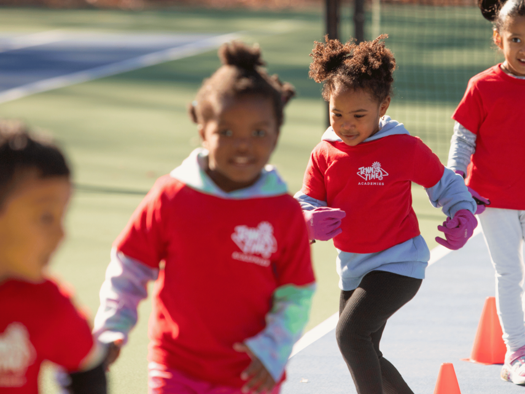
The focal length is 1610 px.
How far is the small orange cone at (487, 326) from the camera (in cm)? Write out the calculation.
Endpoints: (494, 297), (469, 361)
Physical size ≈ 35.0 cm
Apparent size = √((494 - 469)² + (361 - 297)²) = 69 px
Depth = focal length · physical size / apparent size = 1610 · 35.0 / 69 = 816.7 cm
